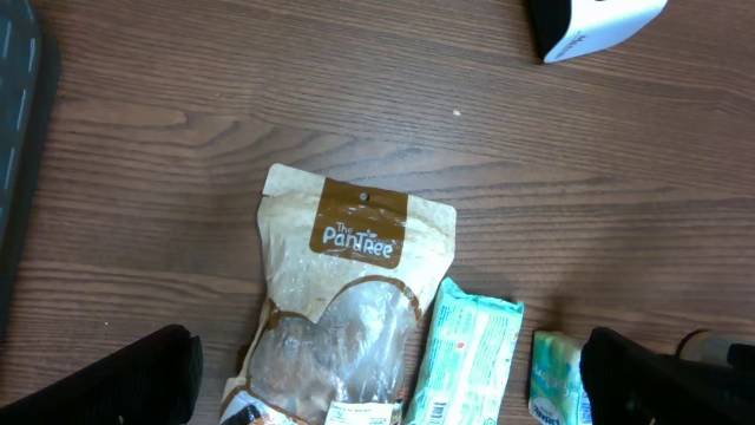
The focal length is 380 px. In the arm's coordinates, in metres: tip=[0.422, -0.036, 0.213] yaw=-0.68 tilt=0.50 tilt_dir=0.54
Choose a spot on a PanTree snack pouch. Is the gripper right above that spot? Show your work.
PanTree snack pouch: pixel (354, 308)
Spot straight below the gripper: (329, 262)
Error right in the image ~ 0.018 m
Error up in the image ~ -0.035 m
Image right, in the arm's axes = (cos(yaw), sin(yaw)) = (cos(-0.68), sin(-0.68)) = (0.778, -0.629)
Image up, in the arm's axes = (-sin(yaw), cos(yaw)) = (0.629, 0.778)
Move = error right * image right + error up * image up = 0.018 * (0.778, -0.629) + (-0.035) * (0.629, 0.778) = (-0.008, -0.039) m
Target = tip + move = (0.422, -0.036) + (-0.008, -0.039) = (0.414, -0.075) m
Distance to move = sqrt((-0.008)**2 + (-0.039)**2) = 0.040 m
Lined up (within 0.02 m)? 0.040 >= 0.02, so no
